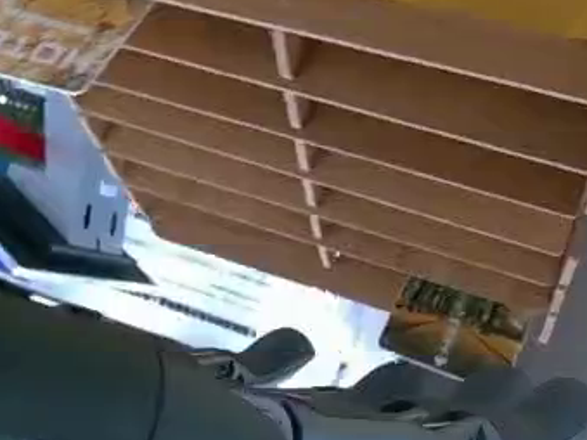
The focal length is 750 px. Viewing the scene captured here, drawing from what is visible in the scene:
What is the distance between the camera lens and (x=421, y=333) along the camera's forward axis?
12.09 inches

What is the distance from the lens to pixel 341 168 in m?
0.28

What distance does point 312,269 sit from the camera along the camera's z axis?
35.6cm

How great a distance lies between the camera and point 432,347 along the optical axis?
30.3 cm

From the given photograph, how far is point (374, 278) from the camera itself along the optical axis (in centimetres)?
34.4

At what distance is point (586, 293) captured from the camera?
0.39 metres

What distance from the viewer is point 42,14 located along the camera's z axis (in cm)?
24.1

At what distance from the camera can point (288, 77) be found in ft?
0.79

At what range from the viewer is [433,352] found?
0.991ft
